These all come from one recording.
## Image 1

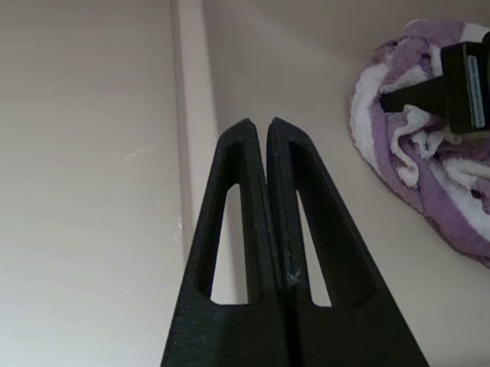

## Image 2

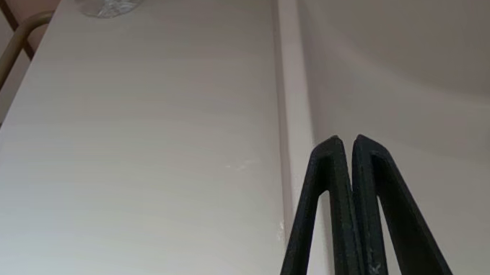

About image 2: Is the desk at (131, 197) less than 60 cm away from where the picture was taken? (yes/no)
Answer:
yes
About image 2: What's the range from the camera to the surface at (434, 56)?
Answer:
43.2 cm
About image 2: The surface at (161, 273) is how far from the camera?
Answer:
29.4 cm
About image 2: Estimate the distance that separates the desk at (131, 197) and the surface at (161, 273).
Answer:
6.7 cm
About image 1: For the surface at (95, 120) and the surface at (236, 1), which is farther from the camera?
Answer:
the surface at (236, 1)
